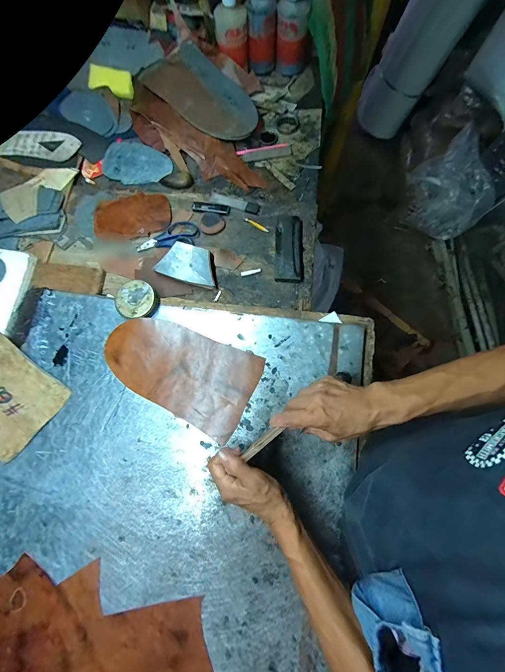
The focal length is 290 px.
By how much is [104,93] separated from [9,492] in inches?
36.13

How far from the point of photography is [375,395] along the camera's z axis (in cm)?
38.6

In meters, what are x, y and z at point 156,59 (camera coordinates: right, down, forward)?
(-0.248, -0.716, 0.758)

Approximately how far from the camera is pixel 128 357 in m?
0.543

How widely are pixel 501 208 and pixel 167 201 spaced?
1480mm

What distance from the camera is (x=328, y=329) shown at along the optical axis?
52.0 cm

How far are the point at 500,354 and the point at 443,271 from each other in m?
1.331

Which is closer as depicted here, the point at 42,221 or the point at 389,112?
the point at 42,221

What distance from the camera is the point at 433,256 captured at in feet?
4.837

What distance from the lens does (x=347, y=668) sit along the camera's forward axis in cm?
30.0

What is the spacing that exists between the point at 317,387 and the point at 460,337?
1.339m

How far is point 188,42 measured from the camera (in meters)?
0.701

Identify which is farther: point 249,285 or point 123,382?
point 249,285

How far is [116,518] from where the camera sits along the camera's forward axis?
1.555ft

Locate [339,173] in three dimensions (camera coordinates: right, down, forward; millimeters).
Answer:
(442, -823, 1488)

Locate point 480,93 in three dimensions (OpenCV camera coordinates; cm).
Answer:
(98.1, -104.8, 126.4)

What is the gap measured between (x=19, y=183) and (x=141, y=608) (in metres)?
0.872

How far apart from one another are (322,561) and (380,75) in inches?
80.77

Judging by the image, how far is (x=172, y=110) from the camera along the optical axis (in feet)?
2.256

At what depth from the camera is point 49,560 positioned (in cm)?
46.3

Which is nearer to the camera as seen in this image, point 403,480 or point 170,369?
point 403,480

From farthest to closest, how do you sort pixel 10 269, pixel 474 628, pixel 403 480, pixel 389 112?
pixel 389 112 → pixel 10 269 → pixel 403 480 → pixel 474 628

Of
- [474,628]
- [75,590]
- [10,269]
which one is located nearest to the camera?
[474,628]
